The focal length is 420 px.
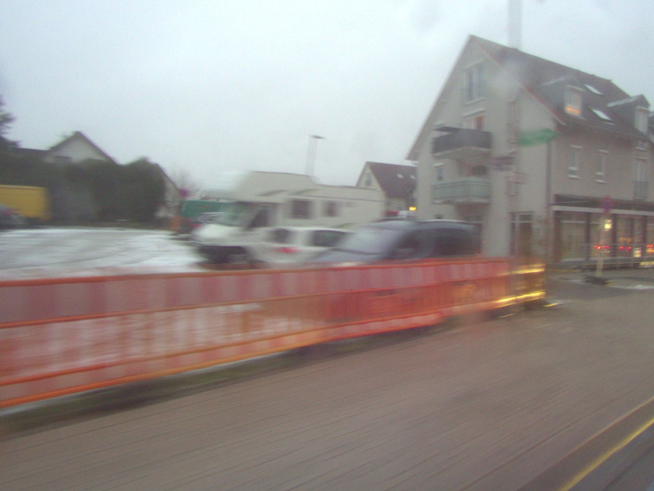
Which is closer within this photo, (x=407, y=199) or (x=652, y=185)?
(x=652, y=185)

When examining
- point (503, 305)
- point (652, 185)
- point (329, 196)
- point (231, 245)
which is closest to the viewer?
point (503, 305)

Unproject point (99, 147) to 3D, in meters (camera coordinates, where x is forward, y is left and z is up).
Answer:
(43.98, 22.82, 9.46)

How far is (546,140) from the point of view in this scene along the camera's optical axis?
20.5m

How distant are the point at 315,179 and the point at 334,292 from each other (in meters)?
8.61

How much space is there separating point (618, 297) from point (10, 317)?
12.2m

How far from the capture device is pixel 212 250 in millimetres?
12155

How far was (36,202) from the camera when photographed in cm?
2452

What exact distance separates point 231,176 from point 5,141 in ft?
128

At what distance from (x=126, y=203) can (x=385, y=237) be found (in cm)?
2435

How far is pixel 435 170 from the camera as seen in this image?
92.0 ft

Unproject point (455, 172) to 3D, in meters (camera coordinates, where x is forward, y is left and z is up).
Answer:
(26.39, -8.16, 4.47)

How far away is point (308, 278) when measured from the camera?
16.7 ft

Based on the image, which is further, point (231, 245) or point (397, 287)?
point (231, 245)

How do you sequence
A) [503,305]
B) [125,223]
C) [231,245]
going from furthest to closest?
[125,223]
[231,245]
[503,305]

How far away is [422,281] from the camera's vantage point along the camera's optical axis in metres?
6.20

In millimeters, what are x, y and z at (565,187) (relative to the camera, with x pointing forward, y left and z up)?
(20318, -11869, 2788)

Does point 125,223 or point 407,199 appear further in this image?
point 407,199

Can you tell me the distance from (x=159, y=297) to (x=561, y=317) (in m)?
7.14

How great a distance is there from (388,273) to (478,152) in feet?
68.3

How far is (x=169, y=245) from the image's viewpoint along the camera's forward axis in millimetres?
17648

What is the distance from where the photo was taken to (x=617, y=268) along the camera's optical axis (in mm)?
20101

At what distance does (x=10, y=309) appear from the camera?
10.6 feet
